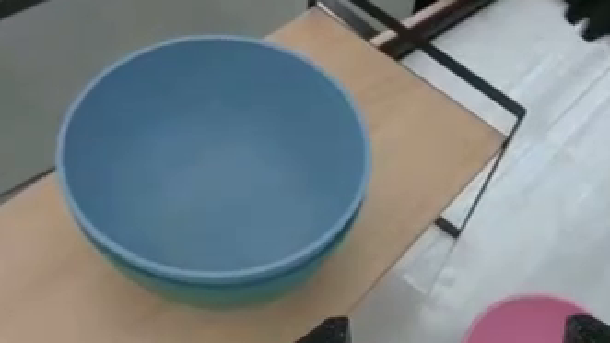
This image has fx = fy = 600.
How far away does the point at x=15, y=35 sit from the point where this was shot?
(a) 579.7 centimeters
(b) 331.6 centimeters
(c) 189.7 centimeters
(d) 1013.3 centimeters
(c)
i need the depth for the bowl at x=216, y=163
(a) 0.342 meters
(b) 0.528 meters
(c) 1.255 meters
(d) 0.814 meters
(a)
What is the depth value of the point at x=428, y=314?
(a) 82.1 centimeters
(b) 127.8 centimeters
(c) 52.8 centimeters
(c)
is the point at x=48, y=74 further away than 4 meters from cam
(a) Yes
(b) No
(b)
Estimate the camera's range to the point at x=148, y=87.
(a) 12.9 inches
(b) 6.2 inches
(a)
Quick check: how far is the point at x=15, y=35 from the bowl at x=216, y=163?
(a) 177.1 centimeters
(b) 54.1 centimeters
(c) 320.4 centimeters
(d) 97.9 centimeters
(a)
